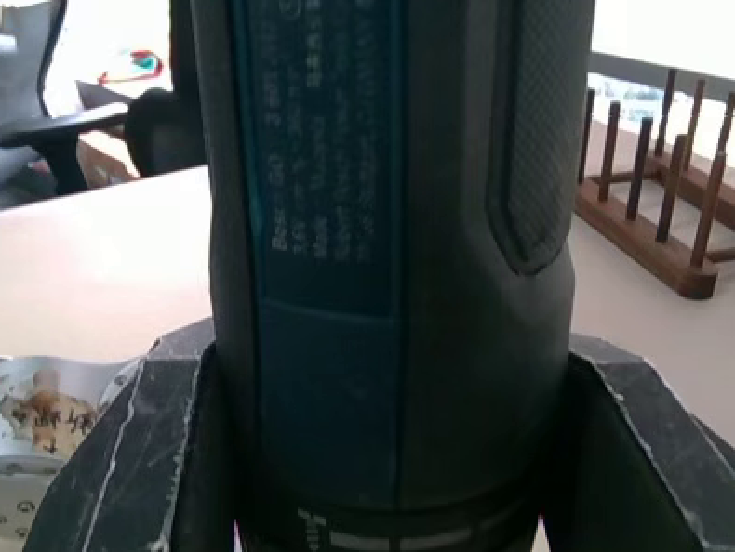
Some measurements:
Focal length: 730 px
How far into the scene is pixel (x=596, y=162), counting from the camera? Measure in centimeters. Approximately 73.1cm
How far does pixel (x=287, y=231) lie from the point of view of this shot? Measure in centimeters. Approximately 6.4cm
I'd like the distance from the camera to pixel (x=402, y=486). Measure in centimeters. Approximately 7.2cm
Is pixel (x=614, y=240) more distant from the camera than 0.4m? Yes
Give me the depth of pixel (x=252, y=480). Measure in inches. Approximately 3.1in
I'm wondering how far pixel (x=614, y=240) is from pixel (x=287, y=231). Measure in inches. Approximately 21.7in
